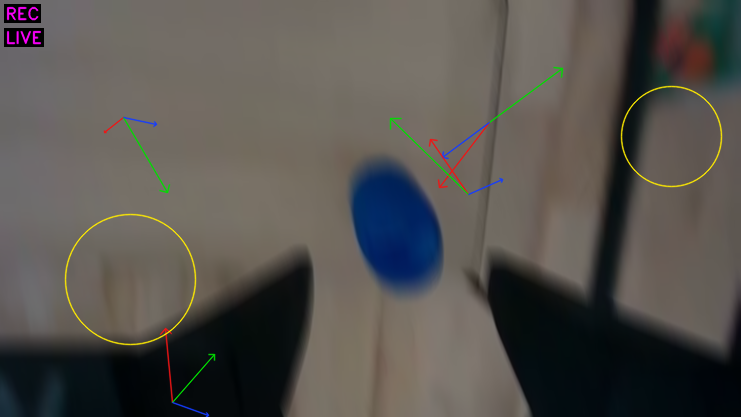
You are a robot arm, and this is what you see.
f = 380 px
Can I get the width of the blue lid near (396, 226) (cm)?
4.1
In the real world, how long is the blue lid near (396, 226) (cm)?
6.5
